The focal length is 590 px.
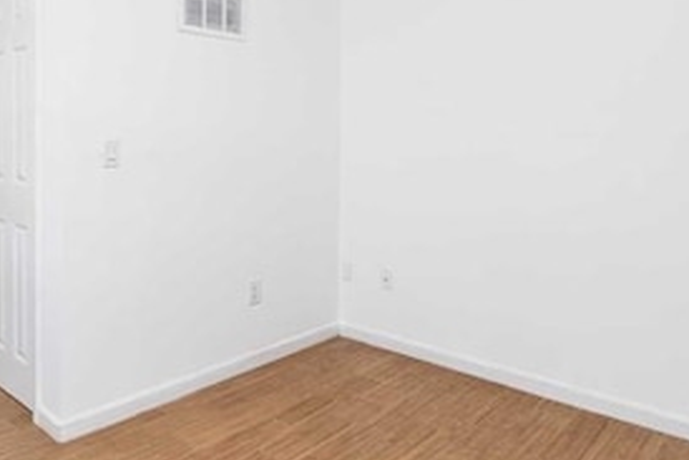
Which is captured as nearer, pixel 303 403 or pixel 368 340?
pixel 303 403

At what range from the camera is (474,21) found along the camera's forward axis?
10.2 feet

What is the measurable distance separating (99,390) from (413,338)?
1760 millimetres

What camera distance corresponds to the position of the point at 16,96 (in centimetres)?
257

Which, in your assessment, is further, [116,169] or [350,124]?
[350,124]

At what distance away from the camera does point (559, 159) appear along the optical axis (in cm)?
294

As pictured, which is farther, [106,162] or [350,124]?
[350,124]

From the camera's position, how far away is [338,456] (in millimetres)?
2556

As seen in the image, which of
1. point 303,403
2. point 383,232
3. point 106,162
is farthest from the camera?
point 383,232

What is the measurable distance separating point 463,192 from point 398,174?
438mm

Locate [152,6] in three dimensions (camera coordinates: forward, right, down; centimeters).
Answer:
(257, -92, -107)

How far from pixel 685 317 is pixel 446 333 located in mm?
1169

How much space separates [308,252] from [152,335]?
112cm

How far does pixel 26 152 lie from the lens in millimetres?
2569

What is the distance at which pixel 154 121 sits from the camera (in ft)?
8.81

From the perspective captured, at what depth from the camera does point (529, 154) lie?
119 inches

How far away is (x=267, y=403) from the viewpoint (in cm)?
297

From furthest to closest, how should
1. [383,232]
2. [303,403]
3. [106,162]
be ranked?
[383,232], [303,403], [106,162]

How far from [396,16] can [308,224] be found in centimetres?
137

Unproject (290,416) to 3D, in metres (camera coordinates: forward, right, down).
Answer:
(2.86, -0.27, 0.81)

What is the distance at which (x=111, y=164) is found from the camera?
2542 millimetres

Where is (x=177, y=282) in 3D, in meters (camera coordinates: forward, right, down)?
(2.91, -0.84, 0.23)

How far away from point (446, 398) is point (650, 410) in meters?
0.88
